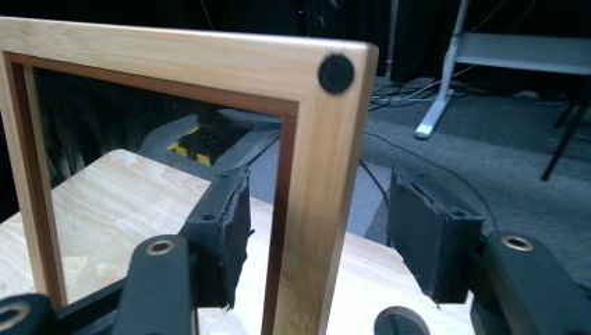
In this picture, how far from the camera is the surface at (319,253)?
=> 9.5cm
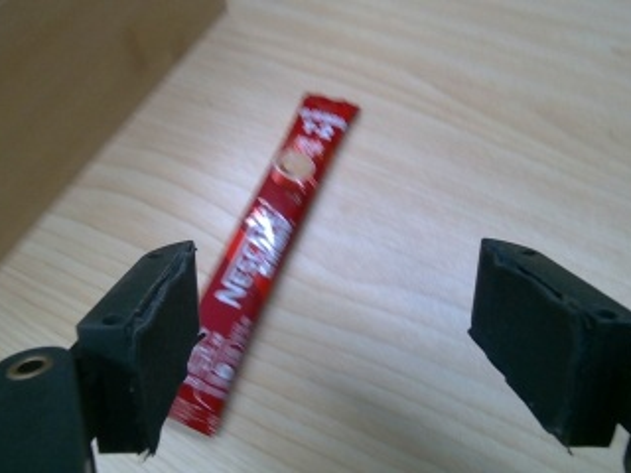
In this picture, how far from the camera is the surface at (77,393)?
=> 5.6cm
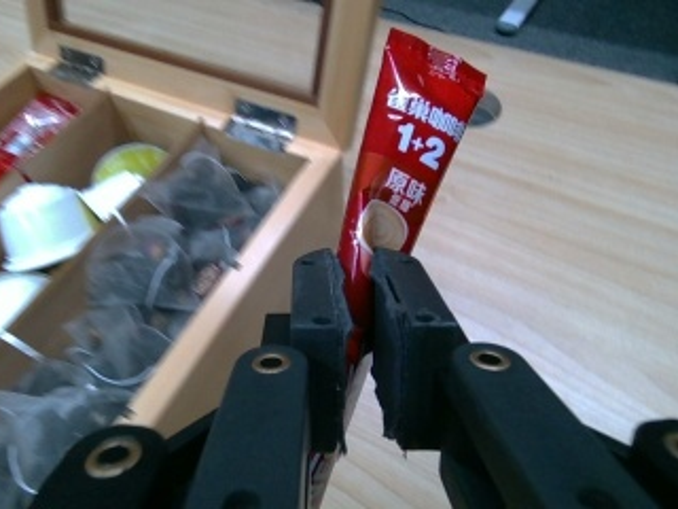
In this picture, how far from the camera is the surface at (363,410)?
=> 23.2cm
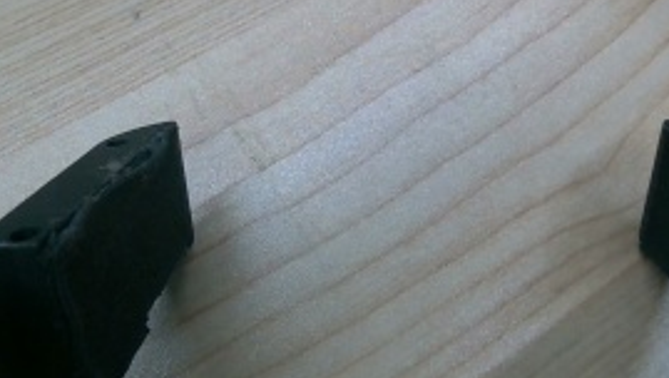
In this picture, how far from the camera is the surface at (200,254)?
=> 10.0cm
